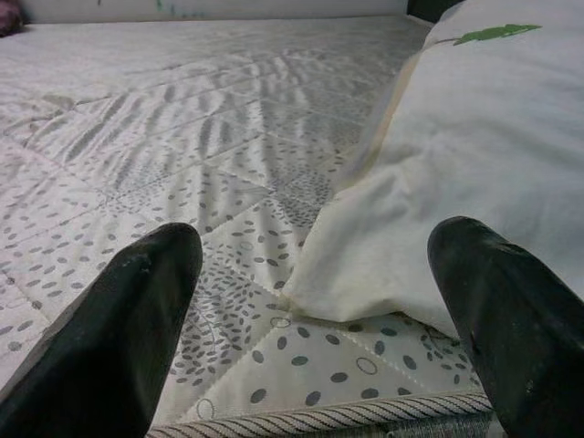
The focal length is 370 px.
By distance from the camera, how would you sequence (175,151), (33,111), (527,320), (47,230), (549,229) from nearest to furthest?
(527,320)
(549,229)
(47,230)
(175,151)
(33,111)

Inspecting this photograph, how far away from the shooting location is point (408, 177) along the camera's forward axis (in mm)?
201

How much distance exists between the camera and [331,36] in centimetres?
96.3

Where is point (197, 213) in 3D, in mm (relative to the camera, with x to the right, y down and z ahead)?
(-82, -3, 312)

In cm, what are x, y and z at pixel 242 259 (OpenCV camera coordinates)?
(-3.8, 3.0, 26.5)

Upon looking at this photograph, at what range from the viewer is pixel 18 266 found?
258 millimetres

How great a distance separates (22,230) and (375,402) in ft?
0.946

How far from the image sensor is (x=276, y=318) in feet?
0.728

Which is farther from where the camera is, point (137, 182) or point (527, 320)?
point (137, 182)

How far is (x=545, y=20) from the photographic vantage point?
0.218 metres

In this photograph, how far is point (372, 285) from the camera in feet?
0.697

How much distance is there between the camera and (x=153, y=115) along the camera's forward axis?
0.503 m

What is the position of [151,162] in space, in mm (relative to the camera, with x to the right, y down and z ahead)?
(-149, -57, 388)

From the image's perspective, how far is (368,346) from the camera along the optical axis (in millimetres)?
206

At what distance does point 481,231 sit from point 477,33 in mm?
199

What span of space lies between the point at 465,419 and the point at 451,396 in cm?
1.2

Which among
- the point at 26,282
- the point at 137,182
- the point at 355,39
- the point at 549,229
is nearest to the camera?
the point at 549,229

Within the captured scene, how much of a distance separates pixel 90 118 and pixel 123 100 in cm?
7.2

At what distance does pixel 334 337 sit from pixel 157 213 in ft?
0.608

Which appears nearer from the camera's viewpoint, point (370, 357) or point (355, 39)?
point (370, 357)

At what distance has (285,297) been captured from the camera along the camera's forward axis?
9.08 inches

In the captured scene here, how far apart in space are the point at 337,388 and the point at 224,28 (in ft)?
3.625

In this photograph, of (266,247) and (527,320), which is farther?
(266,247)
